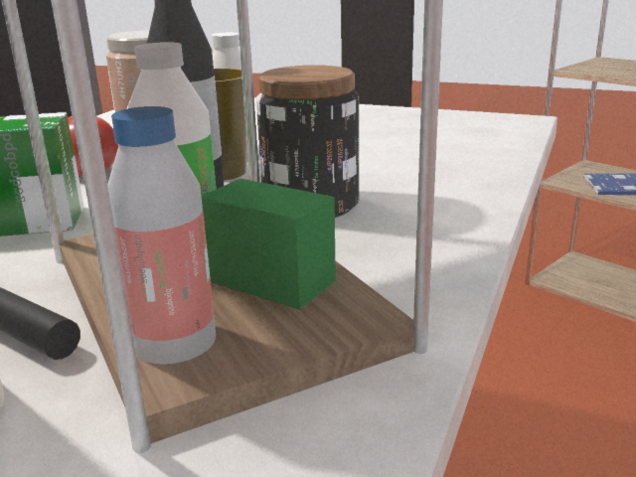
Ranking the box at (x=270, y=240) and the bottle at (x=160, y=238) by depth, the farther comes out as the box.
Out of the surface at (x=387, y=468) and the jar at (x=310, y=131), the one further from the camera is the jar at (x=310, y=131).
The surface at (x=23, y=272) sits 51.1 cm from the camera.
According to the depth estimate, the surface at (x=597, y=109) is 401.7 cm from the camera.
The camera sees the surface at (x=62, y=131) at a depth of 57.5 cm.
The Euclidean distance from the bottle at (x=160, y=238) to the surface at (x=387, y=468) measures 15.6 cm.
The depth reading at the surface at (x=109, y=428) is 34.3 cm.
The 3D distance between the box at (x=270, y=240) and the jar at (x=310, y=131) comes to 17.0 cm.
